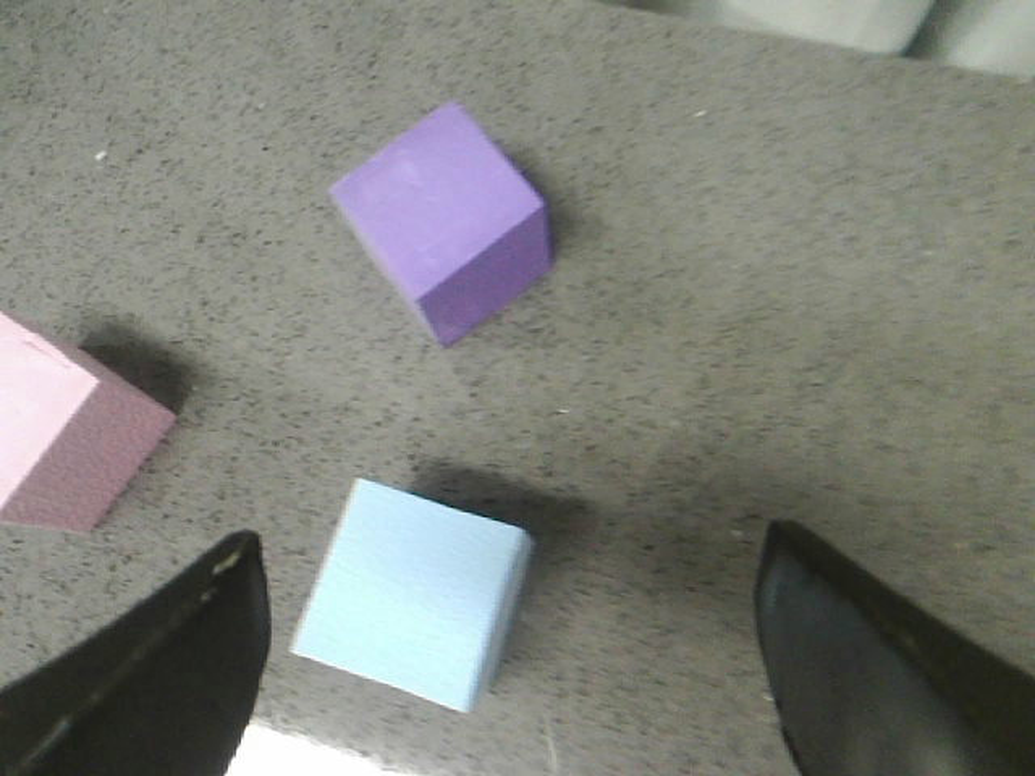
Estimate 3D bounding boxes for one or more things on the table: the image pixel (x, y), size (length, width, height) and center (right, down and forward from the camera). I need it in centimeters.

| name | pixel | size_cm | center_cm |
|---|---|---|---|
| purple cube | [442, 212] | [6.3, 6.2, 6.1] | [-2.8, -6.1, 32.5] |

